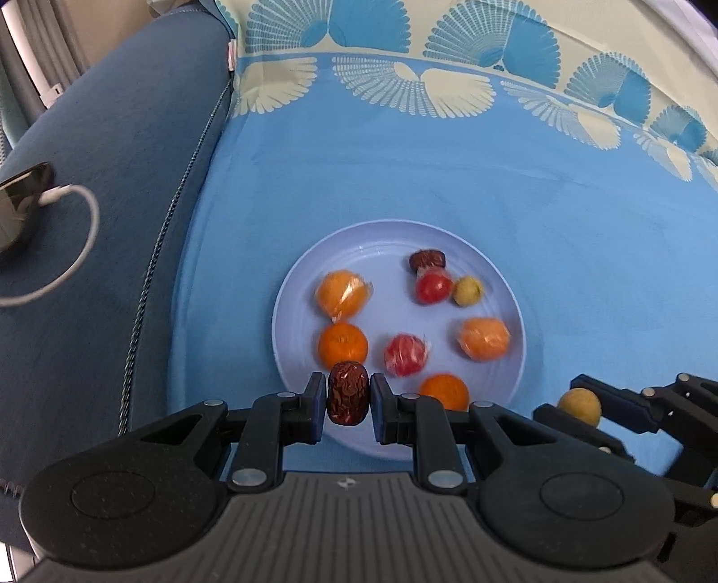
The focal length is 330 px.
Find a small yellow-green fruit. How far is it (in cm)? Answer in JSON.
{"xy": [468, 290], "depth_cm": 26.1}
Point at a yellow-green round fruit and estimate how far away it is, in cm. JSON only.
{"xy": [580, 406], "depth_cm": 13.6}
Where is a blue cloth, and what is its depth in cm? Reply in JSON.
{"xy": [539, 189], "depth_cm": 35.1}
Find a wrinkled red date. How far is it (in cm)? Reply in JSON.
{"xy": [348, 393], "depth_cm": 13.4}
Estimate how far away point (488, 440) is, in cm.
7.5
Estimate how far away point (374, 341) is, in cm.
25.6
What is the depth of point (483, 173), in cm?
35.8
